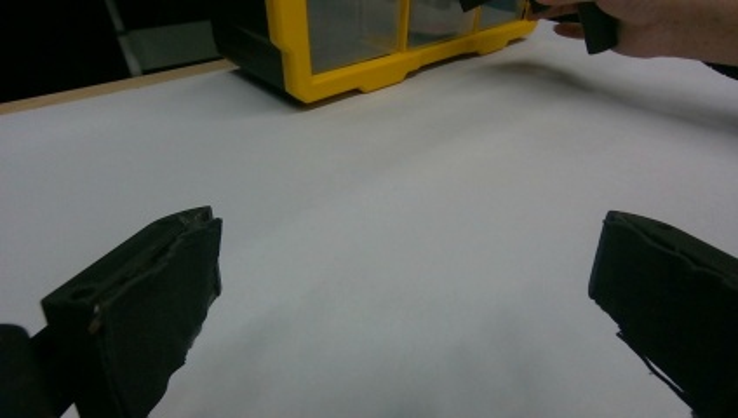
Q1. What is the depth value of the spot at (x=361, y=380)? I need it in centimetres. Answer in a sentence.
A1. The camera is separated from the spot at (x=361, y=380) by 14.0cm.

Q2. Which one's nearer, the spot at (x=467, y=377) or the spot at (x=315, y=133)? Answer in a sentence.
A2. Weighing the spot at (x=467, y=377) against the spot at (x=315, y=133) for camera distance, the nearer is the spot at (x=467, y=377).

Q3. Which object, the spot at (x=260, y=121) or the spot at (x=26, y=272), has more distance to the camera? Answer in a sentence.
A3. Between the spot at (x=260, y=121) and the spot at (x=26, y=272), the more distant from the lens is the spot at (x=260, y=121).

Q4. How far do you reckon the spot at (x=26, y=272) is from the spot at (x=315, y=133)? I need it in centimetres. Answer in a sentence.
A4. distance from the spot at (x=26, y=272) to the spot at (x=315, y=133) is roughly 18.9cm

Q5. What distance is the spot at (x=237, y=68) from the camera at? I need it in centimetres. Answer in a sentence.
A5. The spot at (x=237, y=68) appears at a camera distance of 40.1cm.

Q6. what is distance of the spot at (x=672, y=309) to the camera
I need it in centimetres. Answer in a sentence.
A6. The spot at (x=672, y=309) has a depth from the camera of 7.0cm.

